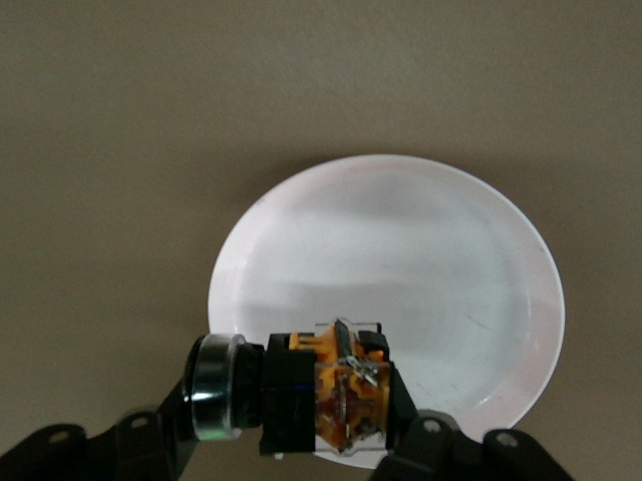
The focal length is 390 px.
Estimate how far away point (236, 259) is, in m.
0.216
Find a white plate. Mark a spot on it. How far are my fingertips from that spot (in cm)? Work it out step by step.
Where the fingertips would meet: at (297, 383), depth ≈ 16.4 cm
White plate: at (402, 243), depth ≈ 20.6 cm
Forward = object depth − fingertip depth = 20.6 − 16.4 = 4.2 cm
Right of the fingertips ≈ 5.3 cm
Down from the fingertips ≈ -5.9 cm
Distance = √(forward² + right² + down²) = √(4.2² + 5.3² + (-5.9)²) = 9.0 cm
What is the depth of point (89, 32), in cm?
19.6
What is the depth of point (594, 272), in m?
0.199
